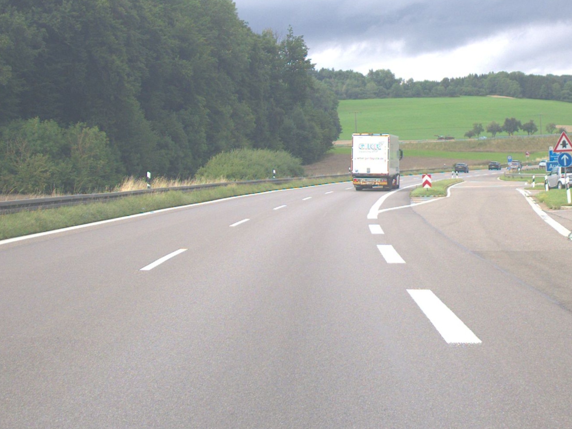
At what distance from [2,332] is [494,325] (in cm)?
471

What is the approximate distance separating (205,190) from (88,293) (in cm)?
5007

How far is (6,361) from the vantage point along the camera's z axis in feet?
39.0

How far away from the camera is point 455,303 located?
56.4ft

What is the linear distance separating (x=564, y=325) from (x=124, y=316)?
441 cm

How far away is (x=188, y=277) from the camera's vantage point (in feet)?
68.6

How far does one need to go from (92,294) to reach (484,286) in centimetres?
517

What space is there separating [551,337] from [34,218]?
22.2m

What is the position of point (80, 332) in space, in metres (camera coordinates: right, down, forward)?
(-1.86, 1.06, 13.86)

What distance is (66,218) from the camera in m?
37.8

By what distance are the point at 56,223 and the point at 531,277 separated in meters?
17.4

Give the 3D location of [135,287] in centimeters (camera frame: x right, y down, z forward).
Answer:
(-188, 90, 1900)

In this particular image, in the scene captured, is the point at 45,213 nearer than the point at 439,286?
No

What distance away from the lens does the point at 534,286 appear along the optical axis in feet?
64.1

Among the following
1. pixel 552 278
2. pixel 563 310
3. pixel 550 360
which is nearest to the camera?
pixel 550 360

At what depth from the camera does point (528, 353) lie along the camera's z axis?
41.4ft

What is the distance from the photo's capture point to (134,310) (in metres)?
16.1

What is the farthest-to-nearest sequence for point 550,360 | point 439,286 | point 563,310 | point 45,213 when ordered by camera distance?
point 45,213 → point 439,286 → point 563,310 → point 550,360

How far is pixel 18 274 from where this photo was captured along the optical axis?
21.3 m

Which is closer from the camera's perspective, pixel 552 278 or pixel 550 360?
pixel 550 360

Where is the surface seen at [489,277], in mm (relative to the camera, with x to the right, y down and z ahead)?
(2892, 889, 21510)

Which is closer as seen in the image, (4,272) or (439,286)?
(439,286)

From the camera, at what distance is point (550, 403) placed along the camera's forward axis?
9920 mm
